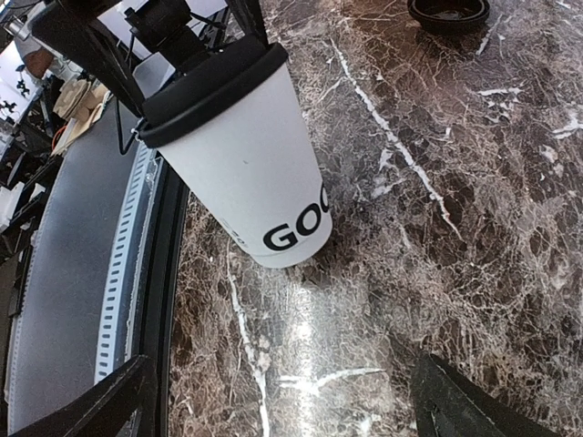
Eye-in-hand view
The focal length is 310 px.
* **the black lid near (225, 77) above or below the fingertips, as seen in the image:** Above.
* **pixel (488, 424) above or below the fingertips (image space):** Below.
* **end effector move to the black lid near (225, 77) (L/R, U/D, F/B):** 2.4 centimetres to the left, 8.9 centimetres up and 7.0 centimetres forward.
